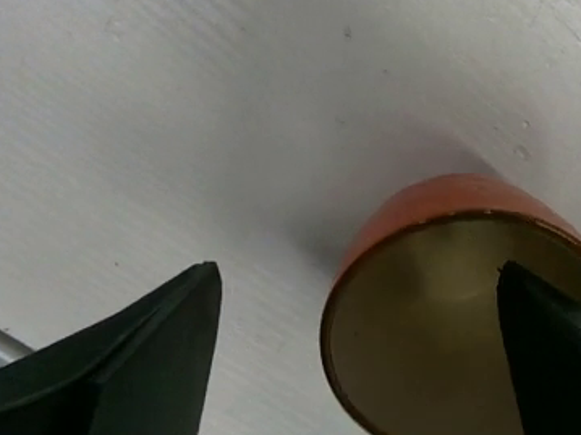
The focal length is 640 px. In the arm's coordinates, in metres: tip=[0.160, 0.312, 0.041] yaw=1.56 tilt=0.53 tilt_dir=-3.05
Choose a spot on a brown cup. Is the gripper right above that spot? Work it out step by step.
Brown cup: pixel (415, 285)
Going straight down, the gripper lands at: (362, 213)
Error right in the picture ~ 0.015 m
Error up in the picture ~ -0.018 m
Picture right, in the arm's axes = (cos(yaw), sin(yaw)) = (cos(1.56), sin(1.56)) = (0.011, 1.000)
Picture up, in the arm's axes = (-sin(yaw), cos(yaw)) = (-1.000, 0.011)
Move = error right * picture right + error up * picture up = 0.015 * (0.011, 1.000) + (-0.018) * (-1.000, 0.011) = (0.018, 0.015) m
New position = tip + move = (0.160, 0.312) + (0.018, 0.015) = (0.178, 0.327) m
Length of the move = sqrt(0.018**2 + 0.015**2) = 0.023 m
Lined up (within 0.02 m)? 0.023 >= 0.02, so no
